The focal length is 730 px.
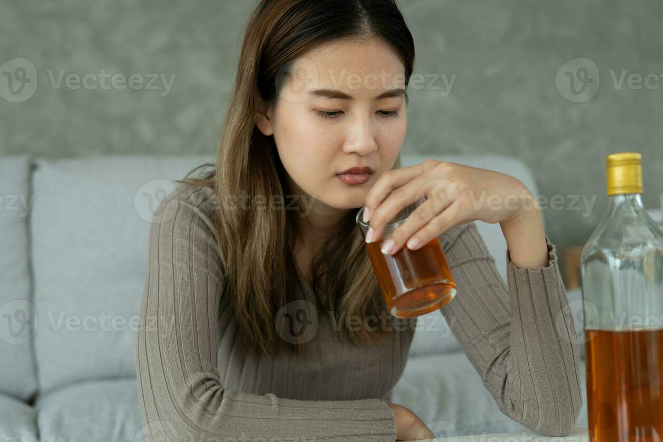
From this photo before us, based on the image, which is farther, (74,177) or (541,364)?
(74,177)

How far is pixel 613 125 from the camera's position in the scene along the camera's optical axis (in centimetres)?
315

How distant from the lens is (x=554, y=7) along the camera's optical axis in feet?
10.0

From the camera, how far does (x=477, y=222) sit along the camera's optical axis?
233 centimetres

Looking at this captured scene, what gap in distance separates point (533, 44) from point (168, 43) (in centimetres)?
150

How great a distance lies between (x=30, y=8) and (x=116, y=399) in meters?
1.39

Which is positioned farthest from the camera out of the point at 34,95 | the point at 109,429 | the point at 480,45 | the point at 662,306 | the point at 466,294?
the point at 480,45

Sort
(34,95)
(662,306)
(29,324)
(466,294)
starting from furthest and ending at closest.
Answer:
(34,95) → (29,324) → (466,294) → (662,306)

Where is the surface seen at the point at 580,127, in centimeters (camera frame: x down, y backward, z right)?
(-40, -310, 106)

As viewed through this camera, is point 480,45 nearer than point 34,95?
No

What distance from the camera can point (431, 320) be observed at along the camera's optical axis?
221cm

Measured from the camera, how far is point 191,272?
1.02m

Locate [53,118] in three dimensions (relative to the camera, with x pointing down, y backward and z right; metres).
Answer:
(-0.34, -2.38, -0.91)

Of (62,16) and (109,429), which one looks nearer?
(109,429)

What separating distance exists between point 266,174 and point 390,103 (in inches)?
11.5

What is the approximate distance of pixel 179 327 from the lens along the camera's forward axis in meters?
0.95

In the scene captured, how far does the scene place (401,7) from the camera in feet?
9.20

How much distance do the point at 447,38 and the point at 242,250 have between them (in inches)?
79.2

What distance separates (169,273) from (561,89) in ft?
8.06

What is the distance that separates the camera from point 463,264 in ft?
3.87

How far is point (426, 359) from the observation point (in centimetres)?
209

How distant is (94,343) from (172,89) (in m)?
0.98

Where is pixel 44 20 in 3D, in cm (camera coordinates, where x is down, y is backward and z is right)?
(-65, -236, -93)
